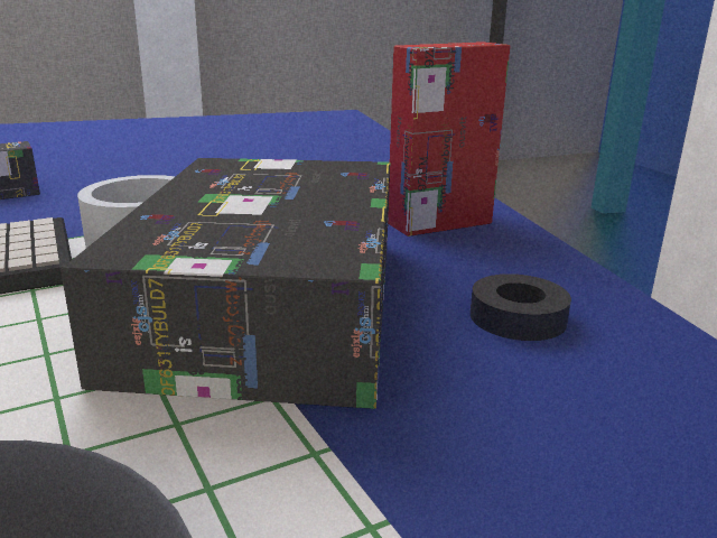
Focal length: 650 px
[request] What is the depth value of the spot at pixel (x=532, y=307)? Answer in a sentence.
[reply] It's 42.3 cm away.
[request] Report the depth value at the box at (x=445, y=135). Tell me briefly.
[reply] Somewhere near 57.3 cm.
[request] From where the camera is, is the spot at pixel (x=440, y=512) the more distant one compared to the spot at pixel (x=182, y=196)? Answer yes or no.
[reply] No.
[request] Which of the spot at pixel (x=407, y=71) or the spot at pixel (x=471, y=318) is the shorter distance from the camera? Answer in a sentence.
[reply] The spot at pixel (x=471, y=318) is closest.
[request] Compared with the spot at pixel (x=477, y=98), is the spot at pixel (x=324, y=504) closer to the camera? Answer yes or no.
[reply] Yes.
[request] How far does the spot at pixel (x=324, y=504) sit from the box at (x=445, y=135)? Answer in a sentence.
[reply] I get 37.7 cm.
